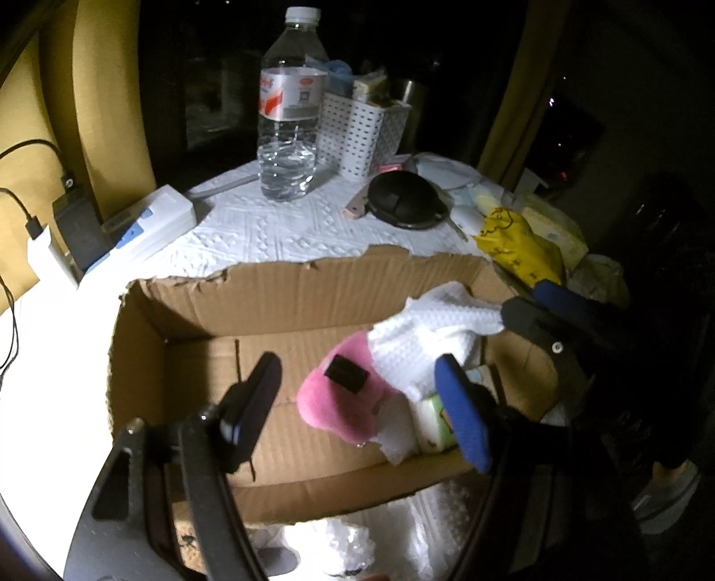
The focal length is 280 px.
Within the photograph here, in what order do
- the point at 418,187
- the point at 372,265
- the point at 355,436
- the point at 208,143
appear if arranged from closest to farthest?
the point at 355,436 → the point at 372,265 → the point at 418,187 → the point at 208,143

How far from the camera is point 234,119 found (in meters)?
0.427

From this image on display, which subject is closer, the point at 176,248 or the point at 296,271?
the point at 296,271

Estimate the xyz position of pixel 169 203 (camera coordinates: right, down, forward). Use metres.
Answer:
(-0.197, -0.090, 0.231)

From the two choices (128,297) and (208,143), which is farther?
(208,143)

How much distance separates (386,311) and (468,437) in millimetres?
143

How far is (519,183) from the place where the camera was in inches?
34.58

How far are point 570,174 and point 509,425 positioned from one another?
190.1 centimetres

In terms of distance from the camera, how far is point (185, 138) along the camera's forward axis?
10.69 inches

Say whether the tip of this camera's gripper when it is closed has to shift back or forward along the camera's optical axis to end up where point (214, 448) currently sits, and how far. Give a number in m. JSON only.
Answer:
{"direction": "back", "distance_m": 0.070}

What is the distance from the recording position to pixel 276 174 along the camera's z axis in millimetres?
277

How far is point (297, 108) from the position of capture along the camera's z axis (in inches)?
8.55

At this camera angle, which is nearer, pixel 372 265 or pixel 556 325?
pixel 556 325

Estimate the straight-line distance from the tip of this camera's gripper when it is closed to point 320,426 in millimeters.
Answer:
55

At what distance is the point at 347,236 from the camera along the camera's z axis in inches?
11.31

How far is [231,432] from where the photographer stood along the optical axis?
0.066 meters

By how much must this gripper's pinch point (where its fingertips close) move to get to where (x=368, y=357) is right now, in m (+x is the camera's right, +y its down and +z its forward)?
(0.008, 0.008, 0.034)

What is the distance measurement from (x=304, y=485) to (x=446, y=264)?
0.177m

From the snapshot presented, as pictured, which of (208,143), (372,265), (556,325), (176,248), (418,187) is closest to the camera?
(556,325)

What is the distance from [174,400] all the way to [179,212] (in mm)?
181

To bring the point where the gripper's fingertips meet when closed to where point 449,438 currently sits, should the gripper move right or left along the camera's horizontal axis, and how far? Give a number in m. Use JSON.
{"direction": "right", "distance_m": 0.057}

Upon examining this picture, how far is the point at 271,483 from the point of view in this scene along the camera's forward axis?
0.131 metres

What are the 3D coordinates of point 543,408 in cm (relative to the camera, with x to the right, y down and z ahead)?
(12.7, 8.1, 14.0)

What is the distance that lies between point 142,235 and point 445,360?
0.879 ft

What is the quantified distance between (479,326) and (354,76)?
12.52 inches

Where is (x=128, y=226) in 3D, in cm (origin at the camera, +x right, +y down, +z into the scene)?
(-22.8, -6.2, 19.9)

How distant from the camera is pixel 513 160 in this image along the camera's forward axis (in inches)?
27.51
